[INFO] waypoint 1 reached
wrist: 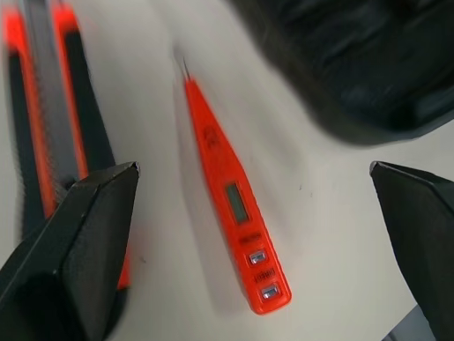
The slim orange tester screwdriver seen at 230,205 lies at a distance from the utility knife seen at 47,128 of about 3.0 inches.
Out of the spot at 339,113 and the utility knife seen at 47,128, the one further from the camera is the spot at 339,113.
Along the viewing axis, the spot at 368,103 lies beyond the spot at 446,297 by 3.3 inches.
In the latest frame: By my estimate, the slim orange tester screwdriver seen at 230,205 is 5.6 inches from the camera.
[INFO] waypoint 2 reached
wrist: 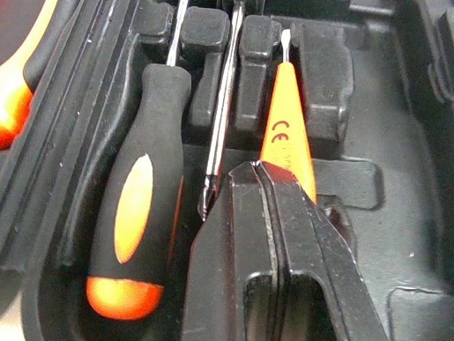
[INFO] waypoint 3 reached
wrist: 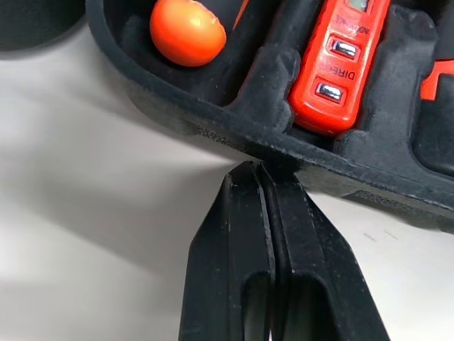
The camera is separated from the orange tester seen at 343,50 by 3.8 inches.
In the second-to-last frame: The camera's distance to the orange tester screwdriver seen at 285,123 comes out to 4.4 inches.
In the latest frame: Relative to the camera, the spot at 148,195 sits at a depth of 3.9 inches.
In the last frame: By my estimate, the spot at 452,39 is 4.1 inches from the camera.
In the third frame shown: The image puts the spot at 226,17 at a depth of 3.8 inches.
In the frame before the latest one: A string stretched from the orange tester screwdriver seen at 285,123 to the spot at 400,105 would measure 2.4 inches.
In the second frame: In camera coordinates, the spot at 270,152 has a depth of 4.2 inches.
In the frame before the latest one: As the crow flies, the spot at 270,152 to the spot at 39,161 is 2.7 inches.
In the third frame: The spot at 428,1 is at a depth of 4.6 inches.
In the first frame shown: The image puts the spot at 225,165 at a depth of 5.7 inches.
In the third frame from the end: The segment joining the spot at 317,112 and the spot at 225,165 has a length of 2.0 inches.
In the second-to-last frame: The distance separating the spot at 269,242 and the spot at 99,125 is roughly 2.9 inches.
